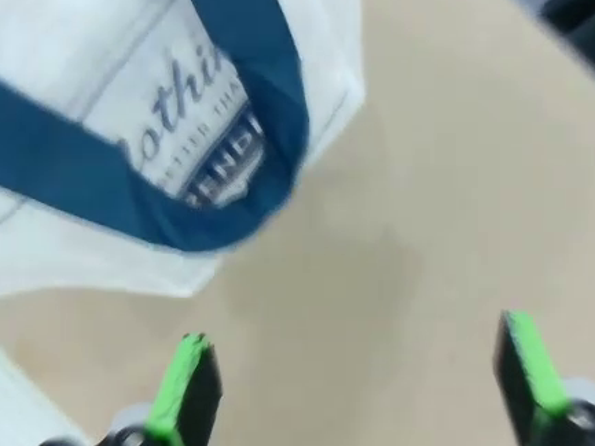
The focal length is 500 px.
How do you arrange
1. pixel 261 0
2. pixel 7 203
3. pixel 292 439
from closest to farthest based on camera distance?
1. pixel 7 203
2. pixel 261 0
3. pixel 292 439

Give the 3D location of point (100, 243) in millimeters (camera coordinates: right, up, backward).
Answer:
(-114, -12, -272)

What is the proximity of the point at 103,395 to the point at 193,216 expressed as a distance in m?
0.251

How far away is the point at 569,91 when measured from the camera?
425mm

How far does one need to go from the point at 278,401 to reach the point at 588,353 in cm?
30.5

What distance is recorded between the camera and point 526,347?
109 millimetres

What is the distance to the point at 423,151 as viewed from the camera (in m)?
0.424

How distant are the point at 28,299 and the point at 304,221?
0.273m

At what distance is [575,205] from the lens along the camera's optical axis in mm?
422

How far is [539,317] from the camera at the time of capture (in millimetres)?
420

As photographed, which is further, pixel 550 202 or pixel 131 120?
pixel 550 202

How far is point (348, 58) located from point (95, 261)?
9.60 inches

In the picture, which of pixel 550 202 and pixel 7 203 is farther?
pixel 550 202

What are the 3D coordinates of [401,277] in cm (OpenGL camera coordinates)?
(9.0, -4.8, -42.1)

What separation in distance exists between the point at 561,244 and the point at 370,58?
0.249 metres

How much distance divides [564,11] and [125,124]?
4.244 ft

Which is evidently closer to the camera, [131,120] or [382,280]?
[131,120]

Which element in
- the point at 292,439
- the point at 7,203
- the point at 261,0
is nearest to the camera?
the point at 7,203

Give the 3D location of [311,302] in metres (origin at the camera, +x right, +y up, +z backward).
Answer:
(0.012, -0.068, -0.421)

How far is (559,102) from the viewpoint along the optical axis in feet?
1.392

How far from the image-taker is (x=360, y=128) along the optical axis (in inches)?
16.72

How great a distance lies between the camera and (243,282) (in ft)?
1.382

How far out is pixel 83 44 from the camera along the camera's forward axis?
0.177 metres
